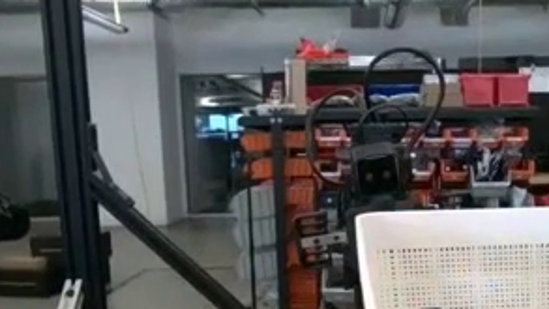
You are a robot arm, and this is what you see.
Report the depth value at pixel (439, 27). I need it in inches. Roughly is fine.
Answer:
178
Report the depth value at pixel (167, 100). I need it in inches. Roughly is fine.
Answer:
197
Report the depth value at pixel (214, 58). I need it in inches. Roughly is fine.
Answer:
196
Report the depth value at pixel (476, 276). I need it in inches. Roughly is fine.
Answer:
16
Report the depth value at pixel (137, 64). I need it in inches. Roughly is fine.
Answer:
196
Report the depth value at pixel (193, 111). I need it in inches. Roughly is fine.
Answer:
199
